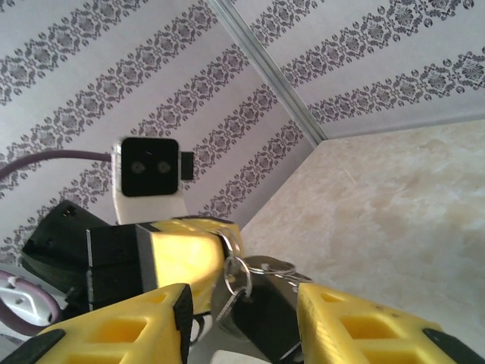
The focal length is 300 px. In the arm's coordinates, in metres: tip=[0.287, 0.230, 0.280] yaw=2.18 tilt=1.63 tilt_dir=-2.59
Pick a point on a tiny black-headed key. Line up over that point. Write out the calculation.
Tiny black-headed key: at (261, 330)
Going straight down, the gripper lands: below the picture
Offset right in the picture ≈ -0.013 m
Offset up in the picture ≈ 0.015 m
Picture right, in the arm's axes = (cos(yaw), sin(yaw)) = (cos(2.18), sin(2.18)) = (-0.572, 0.820)
Picture up, in the arm's axes = (-sin(yaw), cos(yaw)) = (-0.820, -0.572)
Move = offset right × picture right + offset up × picture up = -0.013 × (-0.572, 0.820) + 0.015 × (-0.820, -0.572) = (-0.005, -0.019) m
New position = tip + move = (0.287, 0.230) + (-0.005, -0.019) = (0.282, 0.211) m
Length of the move = √((-0.005)² + (-0.019)²) = 0.01965 m
Lined up to begin with (within 0.02 m)? 0.01965 < 0.02, so yes
